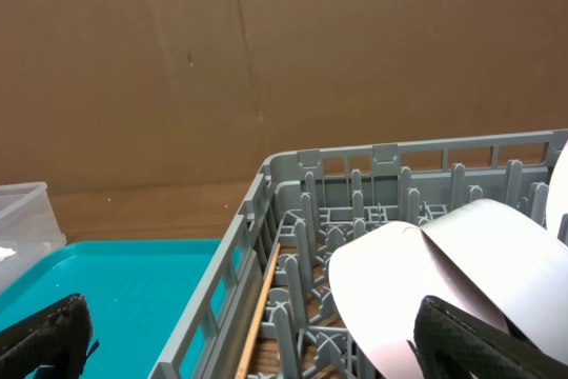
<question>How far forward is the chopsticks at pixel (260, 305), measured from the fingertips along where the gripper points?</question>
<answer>Around 18.1 centimetres to go.</answer>
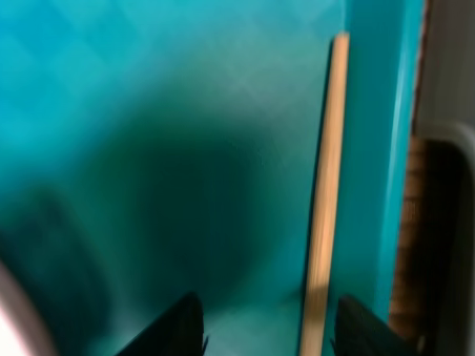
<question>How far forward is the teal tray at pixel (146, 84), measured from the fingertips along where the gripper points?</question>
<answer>Around 2.6 centimetres to go.</answer>
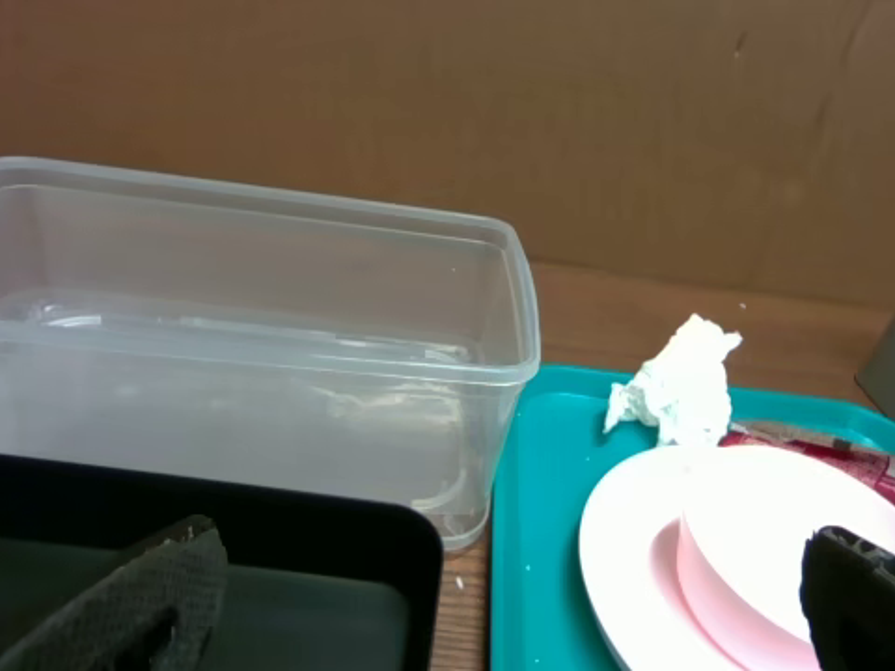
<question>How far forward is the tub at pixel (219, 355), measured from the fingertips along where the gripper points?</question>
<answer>Around 13.5 centimetres to go.</answer>
